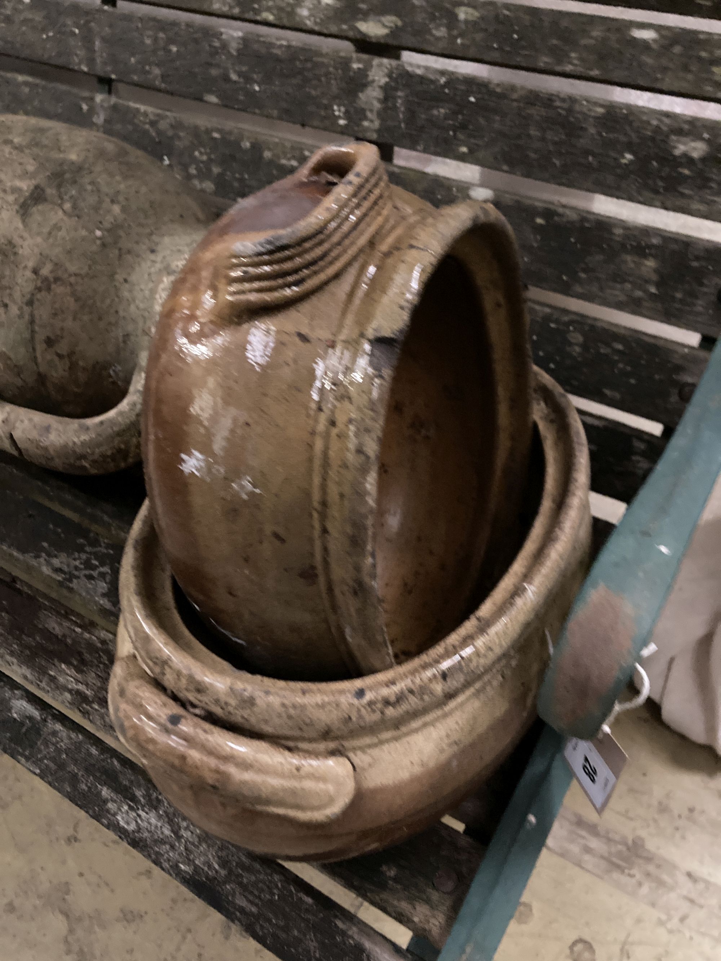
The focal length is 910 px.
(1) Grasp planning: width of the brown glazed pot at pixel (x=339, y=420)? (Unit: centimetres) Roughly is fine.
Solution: roughly 28 centimetres
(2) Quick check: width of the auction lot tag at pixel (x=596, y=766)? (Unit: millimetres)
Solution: roughly 35 millimetres
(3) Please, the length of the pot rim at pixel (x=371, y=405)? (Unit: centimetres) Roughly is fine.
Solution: roughly 24 centimetres
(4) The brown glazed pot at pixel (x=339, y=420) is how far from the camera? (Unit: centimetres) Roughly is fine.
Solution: roughly 45 centimetres
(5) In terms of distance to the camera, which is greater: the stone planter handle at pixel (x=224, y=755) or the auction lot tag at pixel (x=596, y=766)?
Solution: the auction lot tag
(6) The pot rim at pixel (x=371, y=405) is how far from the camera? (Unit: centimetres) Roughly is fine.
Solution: roughly 45 centimetres
